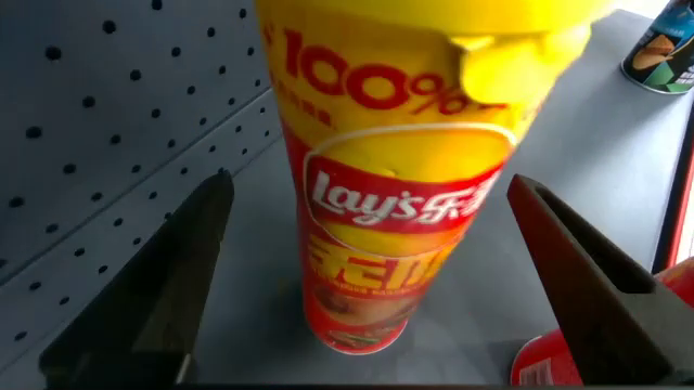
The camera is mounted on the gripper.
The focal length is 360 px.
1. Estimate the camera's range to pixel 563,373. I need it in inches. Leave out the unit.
6.1
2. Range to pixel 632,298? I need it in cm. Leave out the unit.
7.3
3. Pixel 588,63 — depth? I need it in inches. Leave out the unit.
14.9
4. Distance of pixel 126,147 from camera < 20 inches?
yes
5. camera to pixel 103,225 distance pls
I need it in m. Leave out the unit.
0.218
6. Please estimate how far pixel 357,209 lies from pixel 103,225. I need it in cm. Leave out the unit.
20.7
